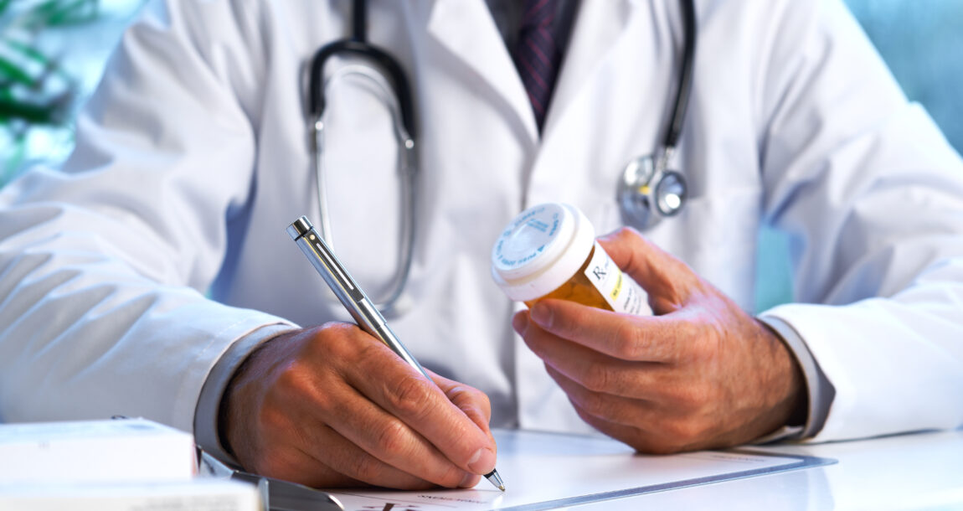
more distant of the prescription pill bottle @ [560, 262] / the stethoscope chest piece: stethoscope chest piece
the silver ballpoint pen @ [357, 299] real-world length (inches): 4.9
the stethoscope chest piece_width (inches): 1.8
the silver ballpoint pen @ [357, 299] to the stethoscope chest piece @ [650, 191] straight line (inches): 11.8
